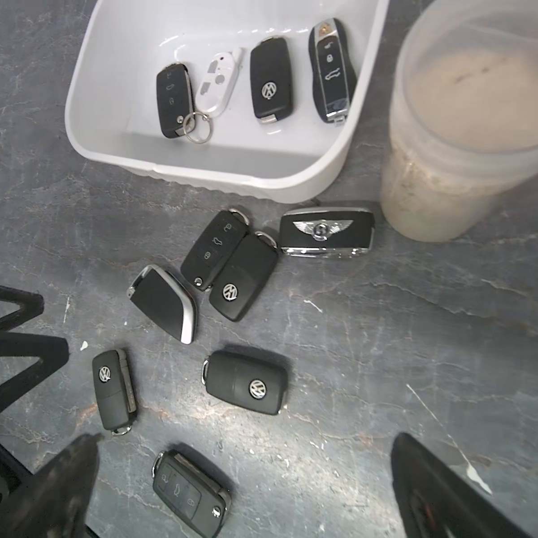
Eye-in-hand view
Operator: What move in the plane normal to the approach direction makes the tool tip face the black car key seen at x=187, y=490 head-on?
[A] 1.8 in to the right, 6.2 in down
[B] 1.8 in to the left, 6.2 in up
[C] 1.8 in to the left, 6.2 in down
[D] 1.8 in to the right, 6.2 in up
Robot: [C]
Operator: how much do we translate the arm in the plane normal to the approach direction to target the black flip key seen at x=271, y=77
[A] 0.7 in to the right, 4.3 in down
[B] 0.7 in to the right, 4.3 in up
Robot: [B]
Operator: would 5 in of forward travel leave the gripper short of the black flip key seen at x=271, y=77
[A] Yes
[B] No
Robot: [A]
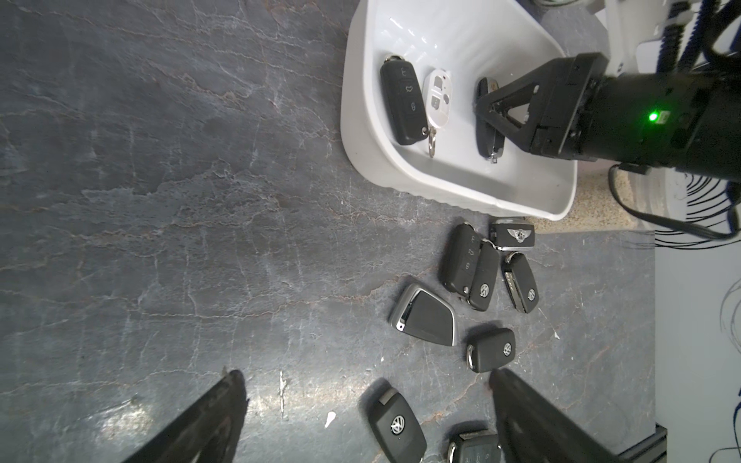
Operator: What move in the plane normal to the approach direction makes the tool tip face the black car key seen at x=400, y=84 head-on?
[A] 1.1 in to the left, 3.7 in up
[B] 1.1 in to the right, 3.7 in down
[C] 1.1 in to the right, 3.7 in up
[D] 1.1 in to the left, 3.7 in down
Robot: [C]
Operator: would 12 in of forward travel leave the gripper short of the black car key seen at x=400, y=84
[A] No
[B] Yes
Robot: [A]
